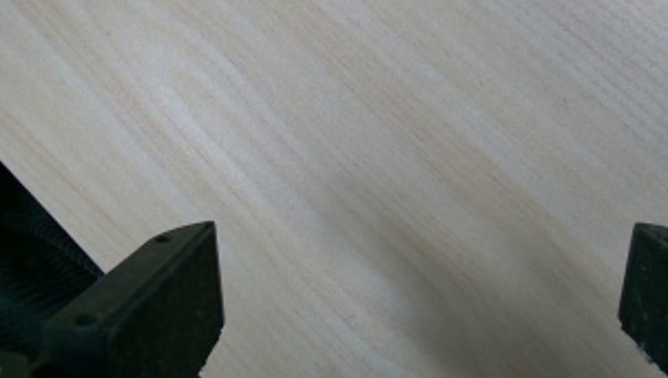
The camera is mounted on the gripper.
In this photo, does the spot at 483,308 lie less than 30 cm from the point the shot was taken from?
yes

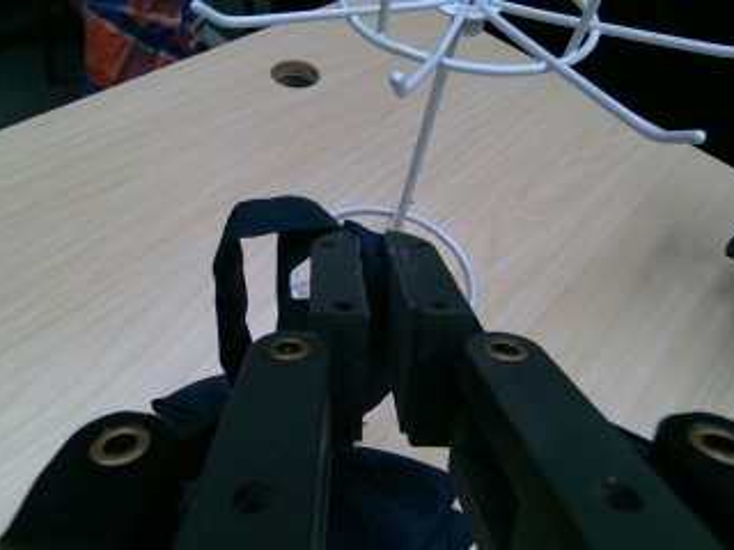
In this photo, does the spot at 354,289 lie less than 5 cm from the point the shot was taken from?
no

